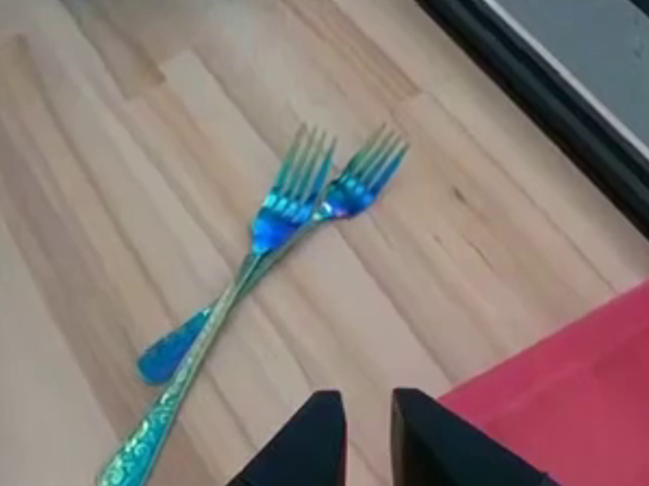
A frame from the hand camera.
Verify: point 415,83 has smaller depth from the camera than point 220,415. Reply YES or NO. NO
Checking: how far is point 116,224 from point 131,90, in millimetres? 89
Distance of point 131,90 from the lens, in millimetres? 412
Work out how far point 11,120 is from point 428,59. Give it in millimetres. 243
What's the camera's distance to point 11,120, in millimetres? 401
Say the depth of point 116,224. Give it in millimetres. 370
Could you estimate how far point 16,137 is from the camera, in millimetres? 395
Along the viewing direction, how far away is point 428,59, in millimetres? 425
